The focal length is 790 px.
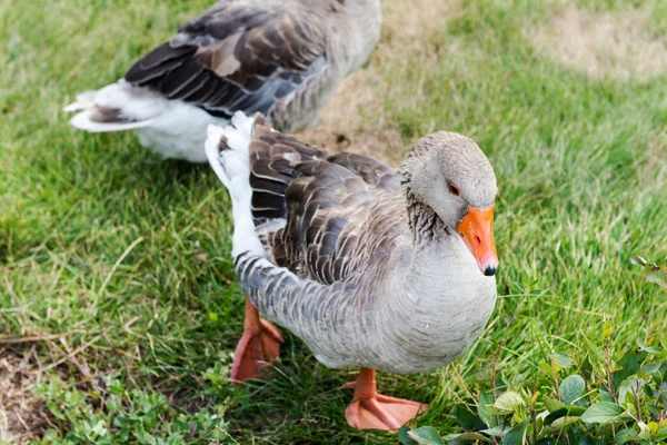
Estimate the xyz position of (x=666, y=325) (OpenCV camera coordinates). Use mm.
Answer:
(1400, 433, 3311)

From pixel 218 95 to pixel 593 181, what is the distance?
2.09 meters

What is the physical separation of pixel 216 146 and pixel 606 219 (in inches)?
76.2

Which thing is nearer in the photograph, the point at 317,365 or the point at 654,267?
the point at 654,267

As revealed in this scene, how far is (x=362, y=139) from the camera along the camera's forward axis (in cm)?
486

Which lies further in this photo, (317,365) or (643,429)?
(317,365)

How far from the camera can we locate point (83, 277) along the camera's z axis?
158 inches

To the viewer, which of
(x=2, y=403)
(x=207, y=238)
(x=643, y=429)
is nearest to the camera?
(x=643, y=429)

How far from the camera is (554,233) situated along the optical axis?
3809 mm

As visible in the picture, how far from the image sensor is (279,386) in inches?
138

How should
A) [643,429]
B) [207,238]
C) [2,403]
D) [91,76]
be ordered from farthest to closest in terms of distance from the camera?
[91,76], [207,238], [2,403], [643,429]

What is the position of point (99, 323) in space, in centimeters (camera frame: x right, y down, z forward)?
(-114, 49, 382)

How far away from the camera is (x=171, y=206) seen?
4.26 m

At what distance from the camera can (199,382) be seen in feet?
11.6

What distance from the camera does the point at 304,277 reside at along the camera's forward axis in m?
3.13

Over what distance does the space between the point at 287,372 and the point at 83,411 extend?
2.89 ft

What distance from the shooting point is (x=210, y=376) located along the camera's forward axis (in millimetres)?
3361

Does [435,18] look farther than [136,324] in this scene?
Yes

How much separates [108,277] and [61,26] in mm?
2426

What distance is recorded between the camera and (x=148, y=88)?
14.3 ft

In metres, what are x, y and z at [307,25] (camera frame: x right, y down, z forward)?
(-0.15, -1.11, 4.41)

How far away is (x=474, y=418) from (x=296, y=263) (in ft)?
3.09

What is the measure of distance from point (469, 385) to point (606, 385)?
0.91 meters
